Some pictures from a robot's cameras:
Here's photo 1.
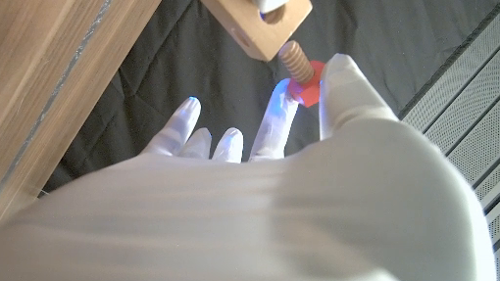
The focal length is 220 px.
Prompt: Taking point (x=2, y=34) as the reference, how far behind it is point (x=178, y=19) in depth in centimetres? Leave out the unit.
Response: 38

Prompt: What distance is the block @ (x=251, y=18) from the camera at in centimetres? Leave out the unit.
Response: 10

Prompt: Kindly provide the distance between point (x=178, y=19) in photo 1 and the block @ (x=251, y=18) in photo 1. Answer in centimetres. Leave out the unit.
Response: 52

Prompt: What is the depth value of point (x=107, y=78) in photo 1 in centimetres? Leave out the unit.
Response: 49

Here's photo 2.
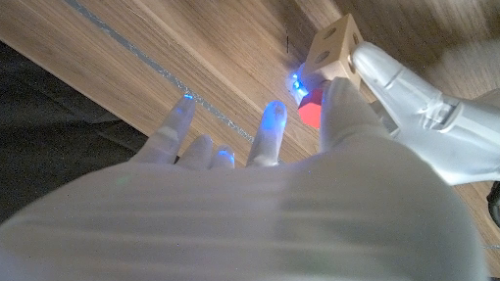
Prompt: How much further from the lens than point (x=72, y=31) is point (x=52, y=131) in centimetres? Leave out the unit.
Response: 9

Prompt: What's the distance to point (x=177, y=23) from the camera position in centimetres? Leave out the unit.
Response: 31

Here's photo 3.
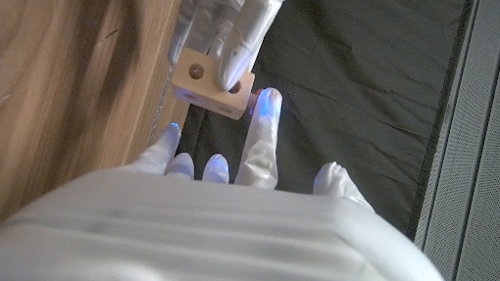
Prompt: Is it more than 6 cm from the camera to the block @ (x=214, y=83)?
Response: Yes.

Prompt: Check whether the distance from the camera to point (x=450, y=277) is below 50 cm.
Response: No.

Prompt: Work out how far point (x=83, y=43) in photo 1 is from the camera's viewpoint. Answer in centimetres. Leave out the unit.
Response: 29

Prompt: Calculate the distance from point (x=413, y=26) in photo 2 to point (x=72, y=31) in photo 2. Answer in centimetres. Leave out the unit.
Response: 50

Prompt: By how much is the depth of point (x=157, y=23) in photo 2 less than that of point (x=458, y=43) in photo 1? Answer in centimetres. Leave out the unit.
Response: 51

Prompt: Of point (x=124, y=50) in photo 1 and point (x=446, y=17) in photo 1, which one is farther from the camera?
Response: point (x=446, y=17) in photo 1

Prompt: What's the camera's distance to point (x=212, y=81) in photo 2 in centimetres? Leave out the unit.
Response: 38

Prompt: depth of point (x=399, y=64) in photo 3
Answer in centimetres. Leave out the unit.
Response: 79

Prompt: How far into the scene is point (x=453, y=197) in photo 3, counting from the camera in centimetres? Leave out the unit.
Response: 125

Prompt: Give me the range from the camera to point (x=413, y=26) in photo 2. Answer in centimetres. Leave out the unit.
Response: 25

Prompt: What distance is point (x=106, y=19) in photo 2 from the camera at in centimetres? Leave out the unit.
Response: 33

